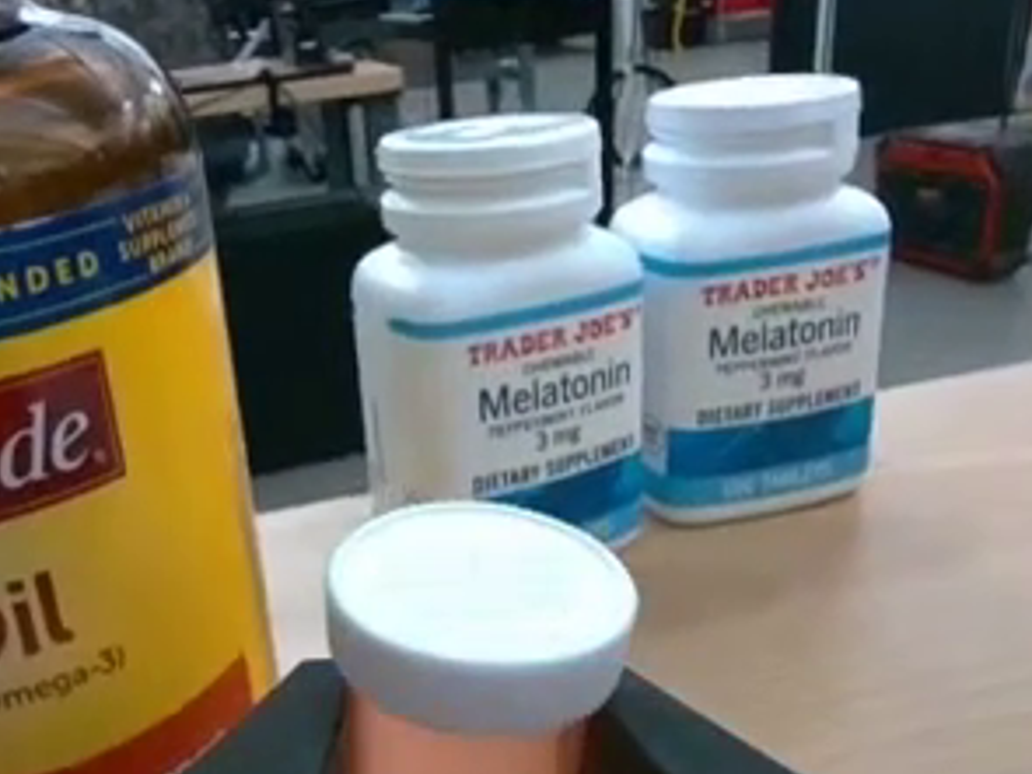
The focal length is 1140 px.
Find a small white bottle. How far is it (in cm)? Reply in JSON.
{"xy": [757, 236], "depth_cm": 21.4}
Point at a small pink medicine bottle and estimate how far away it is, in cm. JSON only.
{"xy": [477, 593], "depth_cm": 9.8}
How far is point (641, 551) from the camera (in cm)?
23.4
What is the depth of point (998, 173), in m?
3.15
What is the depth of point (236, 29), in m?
3.01
